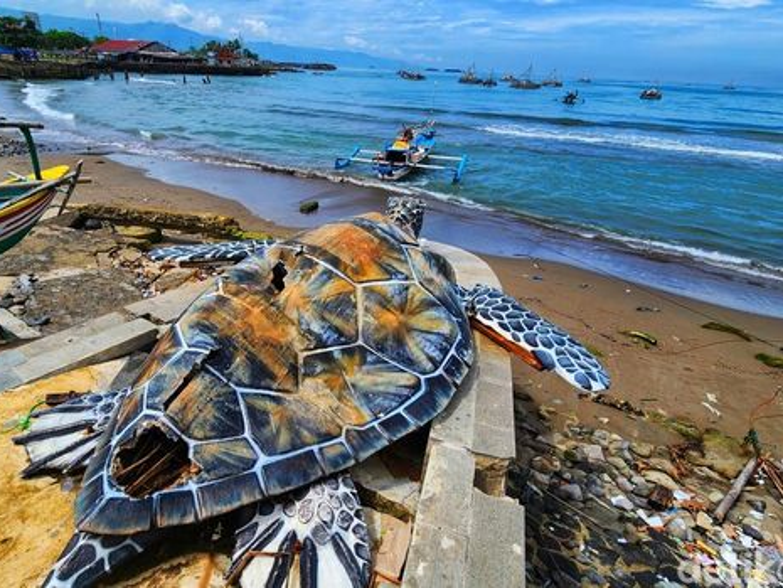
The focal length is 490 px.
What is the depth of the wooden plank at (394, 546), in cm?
275.9
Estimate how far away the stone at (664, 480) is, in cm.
470.3
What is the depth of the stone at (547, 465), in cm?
471.1
